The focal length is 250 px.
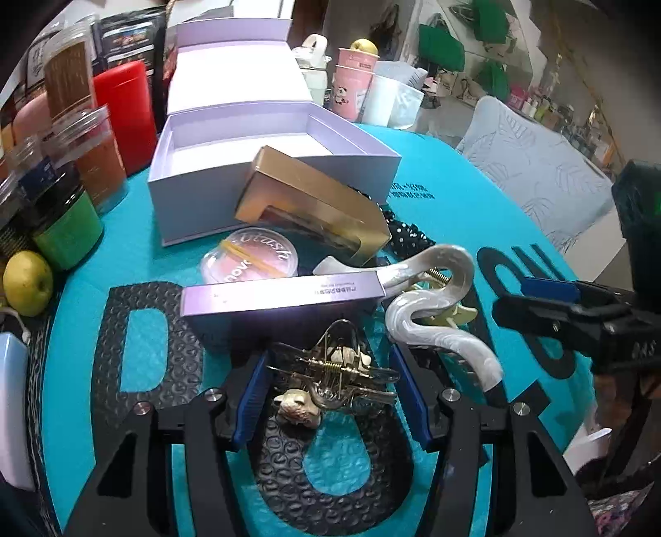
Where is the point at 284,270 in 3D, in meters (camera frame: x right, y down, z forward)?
(-0.024, -0.005, 0.134)

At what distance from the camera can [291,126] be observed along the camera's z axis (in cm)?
34.7

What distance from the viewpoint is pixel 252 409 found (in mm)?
78

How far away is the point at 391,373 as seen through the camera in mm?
105

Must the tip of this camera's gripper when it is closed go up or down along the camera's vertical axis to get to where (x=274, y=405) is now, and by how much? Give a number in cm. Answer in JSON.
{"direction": "down", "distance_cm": 2.9}

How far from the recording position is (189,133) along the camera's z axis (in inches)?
10.86

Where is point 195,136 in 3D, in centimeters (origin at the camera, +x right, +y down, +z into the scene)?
(-19.2, -20.7, 28.5)

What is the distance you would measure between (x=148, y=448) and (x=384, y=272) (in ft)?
0.42

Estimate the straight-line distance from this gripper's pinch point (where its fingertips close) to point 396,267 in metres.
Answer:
0.06

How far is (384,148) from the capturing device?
0.23 m

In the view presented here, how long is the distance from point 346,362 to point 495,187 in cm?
47.4

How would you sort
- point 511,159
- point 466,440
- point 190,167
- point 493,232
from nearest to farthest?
point 466,440, point 190,167, point 493,232, point 511,159

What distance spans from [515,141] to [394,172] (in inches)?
18.86

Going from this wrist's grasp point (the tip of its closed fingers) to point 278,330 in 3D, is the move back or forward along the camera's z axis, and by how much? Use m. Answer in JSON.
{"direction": "back", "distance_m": 0.023}

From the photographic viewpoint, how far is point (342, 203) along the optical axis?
0.16 metres

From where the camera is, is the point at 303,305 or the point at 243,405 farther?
the point at 303,305

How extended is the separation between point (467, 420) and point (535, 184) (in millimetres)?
573

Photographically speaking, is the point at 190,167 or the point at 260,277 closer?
the point at 260,277

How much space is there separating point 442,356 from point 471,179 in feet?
1.24

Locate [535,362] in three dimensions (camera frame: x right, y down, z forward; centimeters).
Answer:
(17.9, 7.1, 15.7)

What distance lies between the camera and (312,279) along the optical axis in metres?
0.11

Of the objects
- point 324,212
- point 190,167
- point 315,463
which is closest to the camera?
point 315,463

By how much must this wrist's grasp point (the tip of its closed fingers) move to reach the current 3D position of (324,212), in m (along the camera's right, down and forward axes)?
(-0.002, -0.075, 0.019)

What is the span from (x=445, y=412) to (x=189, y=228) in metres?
0.20

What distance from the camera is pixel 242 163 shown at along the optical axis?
157 millimetres

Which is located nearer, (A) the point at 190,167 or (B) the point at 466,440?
(B) the point at 466,440

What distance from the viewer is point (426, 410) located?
0.232 feet
